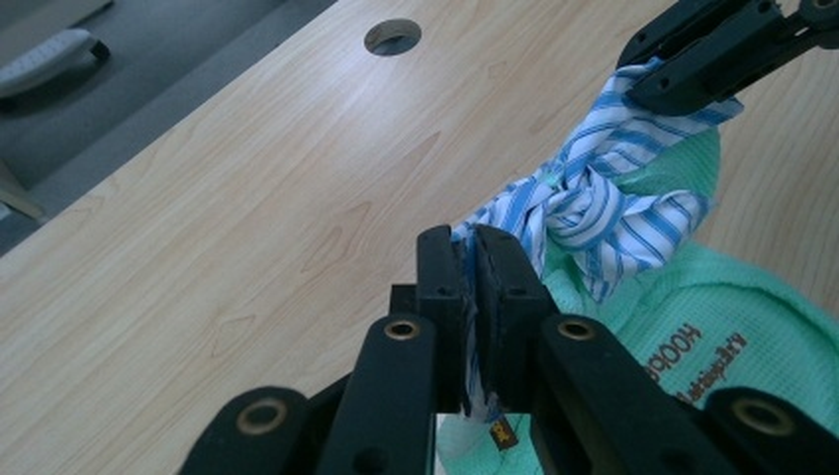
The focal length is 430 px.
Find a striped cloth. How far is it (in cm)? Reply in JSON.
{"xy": [622, 232], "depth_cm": 12.2}
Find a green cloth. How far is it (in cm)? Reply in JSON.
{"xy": [715, 325], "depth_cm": 20.0}
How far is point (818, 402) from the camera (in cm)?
18.3
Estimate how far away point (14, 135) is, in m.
1.244
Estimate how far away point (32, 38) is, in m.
1.332
